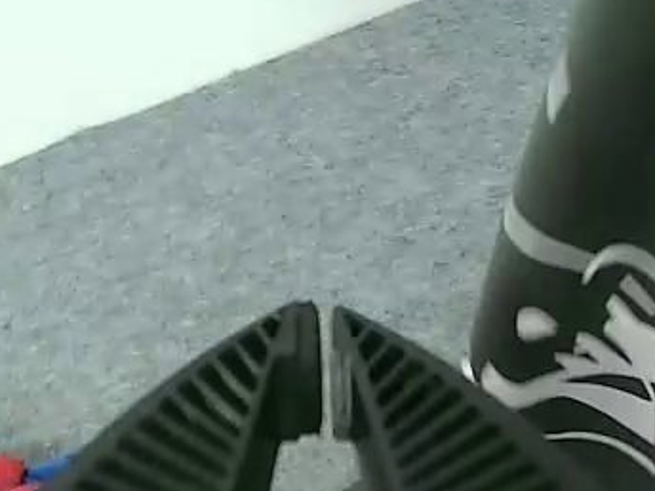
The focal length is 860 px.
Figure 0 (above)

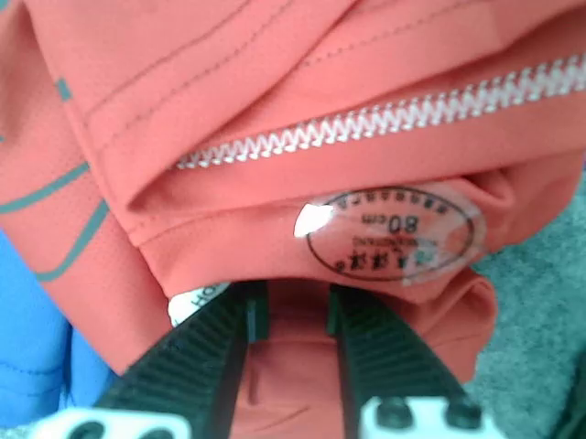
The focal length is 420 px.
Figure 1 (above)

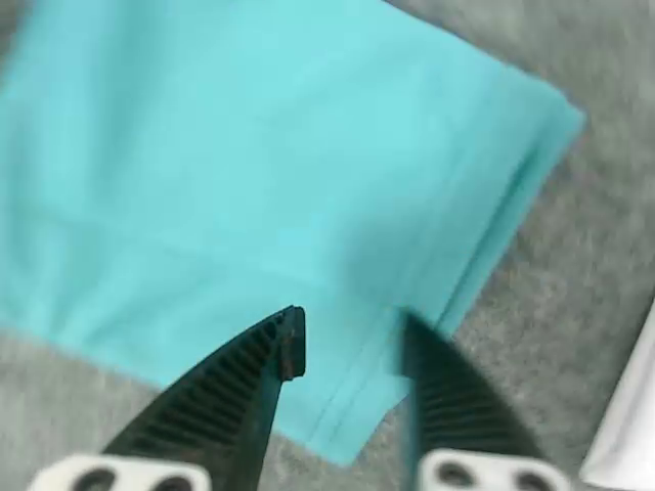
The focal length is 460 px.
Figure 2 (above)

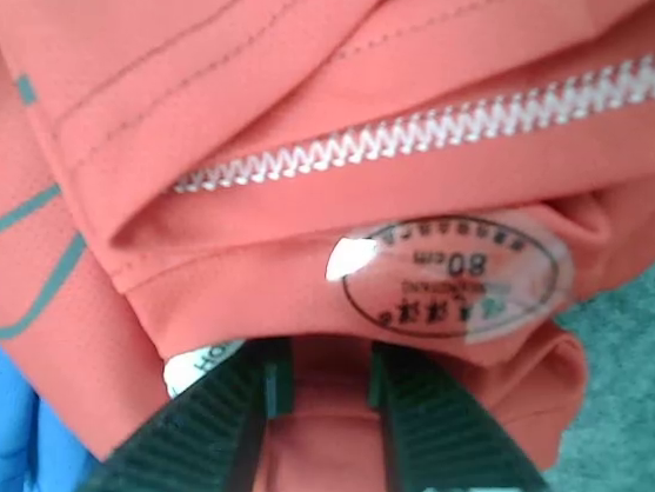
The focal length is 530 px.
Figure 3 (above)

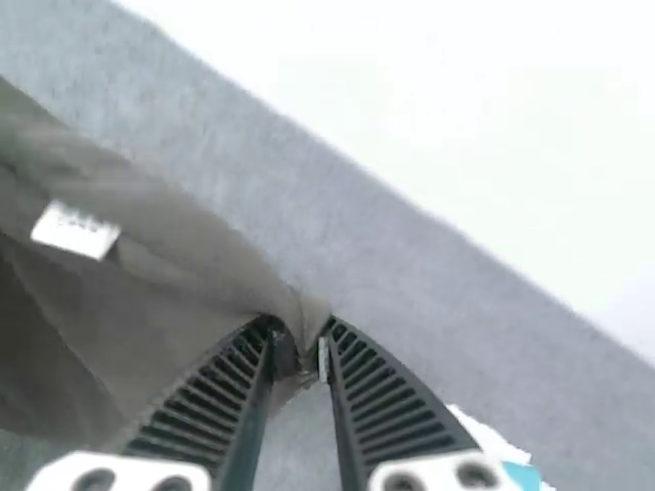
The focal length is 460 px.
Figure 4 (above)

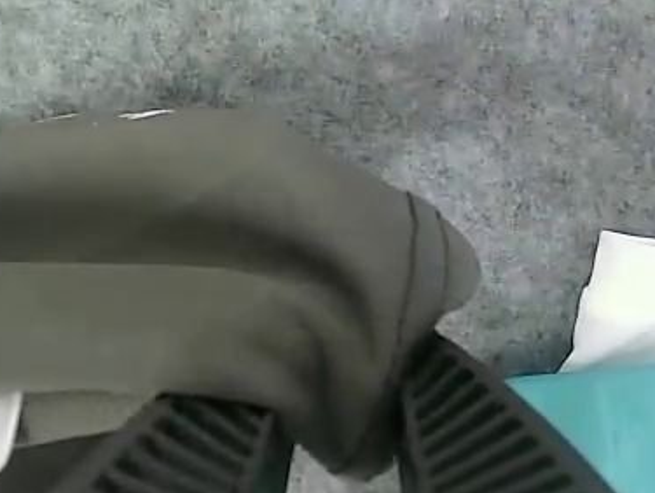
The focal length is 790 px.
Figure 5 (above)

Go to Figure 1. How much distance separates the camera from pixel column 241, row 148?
Somewhere near 8.6 cm.
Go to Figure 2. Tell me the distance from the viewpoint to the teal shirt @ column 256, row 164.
Close to 17.5 cm.
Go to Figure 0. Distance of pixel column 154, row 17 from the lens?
Roughly 47.6 cm.
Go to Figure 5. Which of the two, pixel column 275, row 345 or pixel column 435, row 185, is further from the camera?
The more distant is pixel column 435, row 185.
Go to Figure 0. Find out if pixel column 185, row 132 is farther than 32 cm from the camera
yes
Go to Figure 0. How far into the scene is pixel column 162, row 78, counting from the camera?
Depth: 48.2 cm.
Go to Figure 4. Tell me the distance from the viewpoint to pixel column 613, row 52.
Roughly 35.5 cm.
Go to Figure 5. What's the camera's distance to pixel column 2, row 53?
Roughly 22.8 cm.
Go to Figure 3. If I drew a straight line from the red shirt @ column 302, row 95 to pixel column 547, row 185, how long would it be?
3.8 cm
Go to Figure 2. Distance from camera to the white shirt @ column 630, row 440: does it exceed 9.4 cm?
yes
